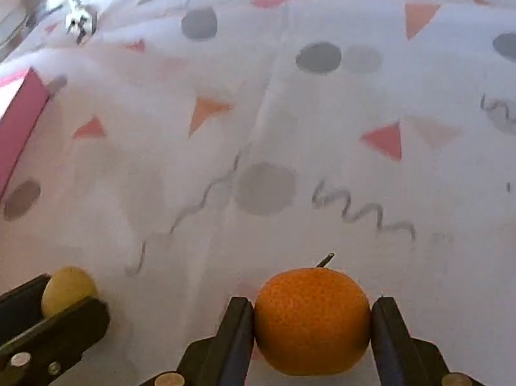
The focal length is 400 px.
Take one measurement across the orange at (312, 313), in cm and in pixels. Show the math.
Real size: about 3.3 cm
Endpoints: (312, 267), (312, 374)
Apparent size = 374 - 267 = 107 px
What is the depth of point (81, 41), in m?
0.322
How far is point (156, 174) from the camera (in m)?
0.201
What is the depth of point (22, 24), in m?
0.370
